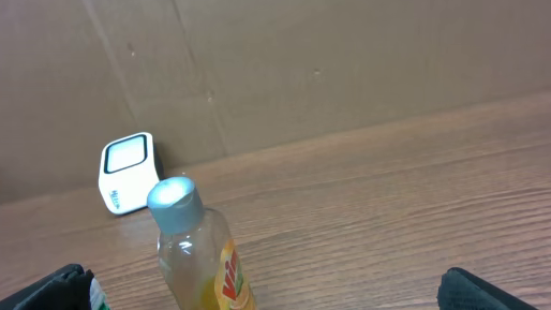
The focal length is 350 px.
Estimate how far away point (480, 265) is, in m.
0.299
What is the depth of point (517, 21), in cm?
52.3
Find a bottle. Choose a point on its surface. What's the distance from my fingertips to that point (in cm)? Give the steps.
Where the fingertips would meet: at (272, 284), depth ≈ 9.5 cm
Bottle: at (206, 280), depth ≈ 22.2 cm
Forward = object depth − fingertip depth = 22.2 − 9.5 = 12.7 cm
Right of the fingertips ≈ -4.3 cm
Down from the fingertips ≈ 4.4 cm
Total distance = √(forward² + right² + down²) = √(12.7² + (-4.3)² + 4.4²) = 14.1 cm
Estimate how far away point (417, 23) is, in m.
0.534
